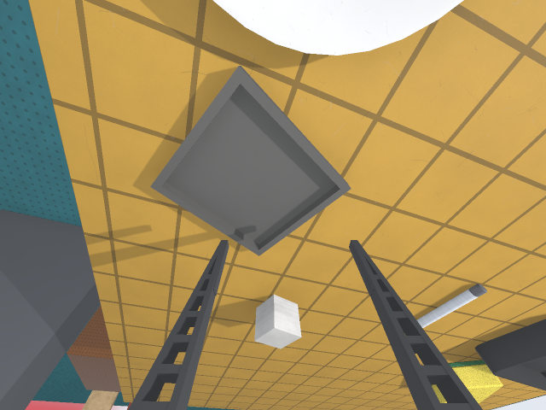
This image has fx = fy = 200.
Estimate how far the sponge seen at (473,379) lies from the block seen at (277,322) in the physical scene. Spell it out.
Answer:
four hundred four millimetres
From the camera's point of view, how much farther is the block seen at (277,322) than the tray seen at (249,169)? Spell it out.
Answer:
seventy millimetres
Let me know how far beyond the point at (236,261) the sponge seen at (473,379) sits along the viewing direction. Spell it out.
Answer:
one hundred forty-one millimetres
